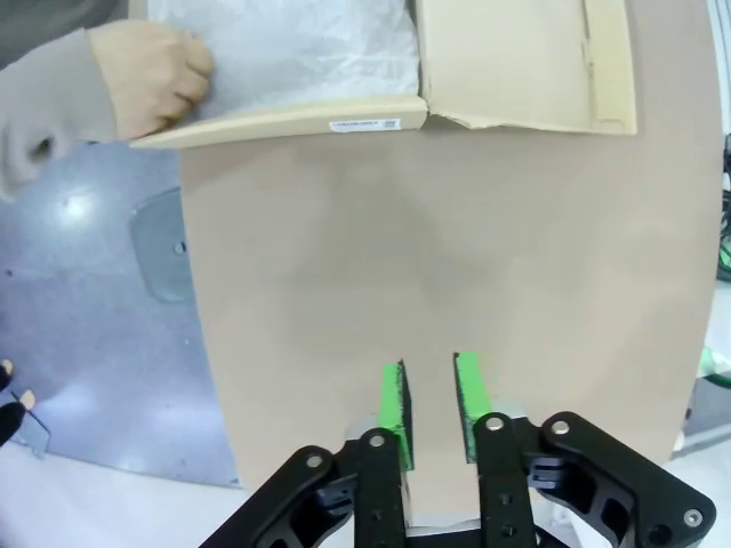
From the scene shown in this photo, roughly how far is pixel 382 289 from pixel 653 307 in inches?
12.25

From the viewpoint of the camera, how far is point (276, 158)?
1.205 feet

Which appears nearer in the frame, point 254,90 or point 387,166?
point 254,90

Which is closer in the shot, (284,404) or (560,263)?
(560,263)

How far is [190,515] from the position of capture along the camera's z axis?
1.698m

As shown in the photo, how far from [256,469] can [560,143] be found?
1.644 feet

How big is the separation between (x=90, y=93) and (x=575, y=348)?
1.603ft

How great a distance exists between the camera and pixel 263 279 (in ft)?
1.311

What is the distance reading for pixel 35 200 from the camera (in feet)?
4.243

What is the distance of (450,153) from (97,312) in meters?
1.578

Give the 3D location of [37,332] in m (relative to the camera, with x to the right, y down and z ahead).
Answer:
(-1.521, 0.239, 1.470)

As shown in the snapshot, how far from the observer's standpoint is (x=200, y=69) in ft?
0.847

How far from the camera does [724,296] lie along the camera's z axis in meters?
0.468

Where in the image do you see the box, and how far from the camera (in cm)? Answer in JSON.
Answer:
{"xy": [514, 58], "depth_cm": 26.0}

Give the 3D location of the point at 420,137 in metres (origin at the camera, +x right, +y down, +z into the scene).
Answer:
(0.048, -0.129, 0.357)

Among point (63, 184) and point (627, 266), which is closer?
point (627, 266)

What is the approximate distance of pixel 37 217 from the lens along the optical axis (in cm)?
131.5

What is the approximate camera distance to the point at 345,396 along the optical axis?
43.1 centimetres
